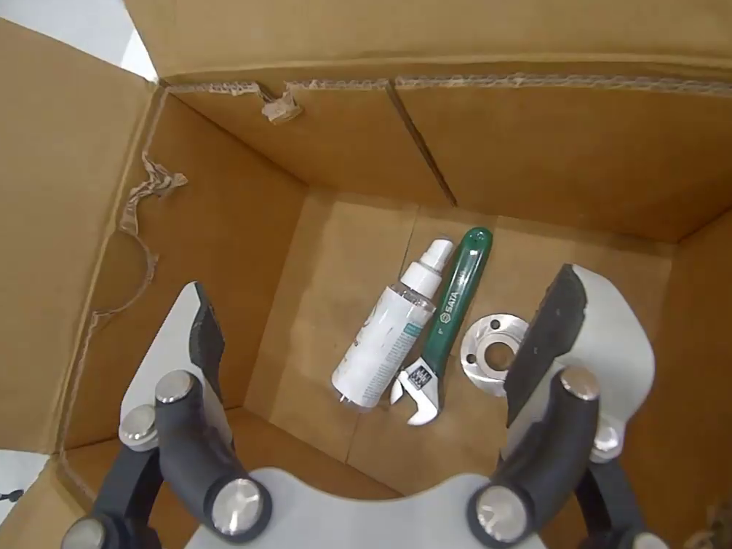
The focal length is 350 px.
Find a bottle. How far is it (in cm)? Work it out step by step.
Pixel: (402, 311)
Endpoints: (347, 402), (447, 238)
Size in the image = sqrt((447 - 347)^2 + (402 - 238)^2) = 192 px
True size ≈ 13.7 cm
Depth = focal length * true size / size in the image = 350 * 13.7 / 192 = 25.0 cm
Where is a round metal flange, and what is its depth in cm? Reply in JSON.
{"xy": [498, 328], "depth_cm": 24.1}
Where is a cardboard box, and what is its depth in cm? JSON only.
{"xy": [625, 90], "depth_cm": 11.0}
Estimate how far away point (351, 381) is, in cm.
25.2
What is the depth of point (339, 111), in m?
0.18
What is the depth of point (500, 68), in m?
0.12
